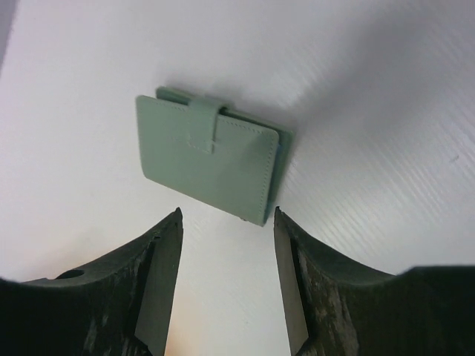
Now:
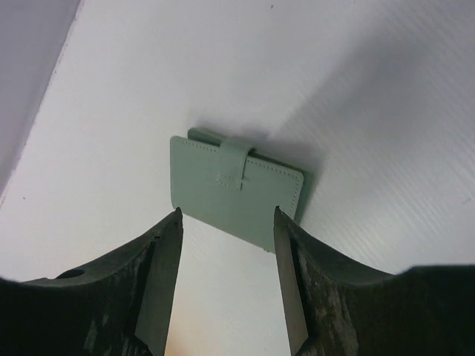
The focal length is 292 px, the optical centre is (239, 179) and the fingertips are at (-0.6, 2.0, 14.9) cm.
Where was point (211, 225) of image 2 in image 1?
[185, 194]
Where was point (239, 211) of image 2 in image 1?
[212, 177]
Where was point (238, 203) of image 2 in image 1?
[211, 168]
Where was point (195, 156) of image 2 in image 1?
[163, 116]
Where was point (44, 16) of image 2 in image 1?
out of view
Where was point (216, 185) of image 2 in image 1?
[187, 149]
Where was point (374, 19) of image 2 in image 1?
out of view
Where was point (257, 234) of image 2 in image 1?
[232, 202]
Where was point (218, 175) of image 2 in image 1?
[188, 137]
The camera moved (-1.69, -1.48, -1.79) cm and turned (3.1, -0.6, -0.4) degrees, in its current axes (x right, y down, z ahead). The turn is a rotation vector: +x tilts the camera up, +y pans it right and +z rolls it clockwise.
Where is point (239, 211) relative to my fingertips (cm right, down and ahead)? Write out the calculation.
In image 1: (212, 177)
Lens distortion: small
Corrected for the turn = (212, 177) rotated by (-3.1, 0.6, 0.4) degrees = (215, 193)
Parallax in x = 215 - 239 = -24 px
Pixels from centre = 215 - 239 = -24 px
Depth = (focal length × move right - pixels from centre × move ahead) / parallax = (292 × (-1.69) - (-24) × (-1.79)) / (-24) = (-493.48 - 42.96) / (-24) = -536.44 / (-24) = 22.4 cm
Right of the camera = (x - centre x) × depth / focal length = (239 - 239) × 22.4 / 292 = 0.0 cm
Down from the camera = (y - centre y) × depth / focal length = (211 - 179) × 22.4 / 292 = 2.5 cm
Offset = (right, down, depth) - fingertips = (0.0, 2.5, 22.4) - (-0.6, 2.0, 14.9) = (0.6, 0.5, 7.5) cm
Between the fingers? no
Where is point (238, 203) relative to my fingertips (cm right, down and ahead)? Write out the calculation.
In image 1: (211, 168)
Lens distortion: small
Corrected for the turn = (211, 168) rotated by (-3.1, 0.6, 0.4) degrees = (214, 184)
Parallax in x = 214 - 238 = -24 px
Pixels from centre = 214 - 239 = -25 px
Depth = (focal length × move right - pixels from centre × move ahead) / parallax = (292 × (-1.69) - (-25) × (-1.79)) / (-24) = (-493.48 - 44.75) / (-24) = -538.23 / (-24) = 22.4 cm
Right of the camera = (x - centre x) × depth / focal length = (238 - 239) × 22.4 / 292 = -0.1 cm
Down from the camera = (y - centre y) × depth / focal length = (203 - 179) × 22.4 / 292 = 1.8 cm
Offset = (right, down, depth) - fingertips = (-0.1, 1.8, 22.4) - (-0.6, 2.0, 14.9) = (0.5, -0.2, 7.5) cm
Between the fingers? no
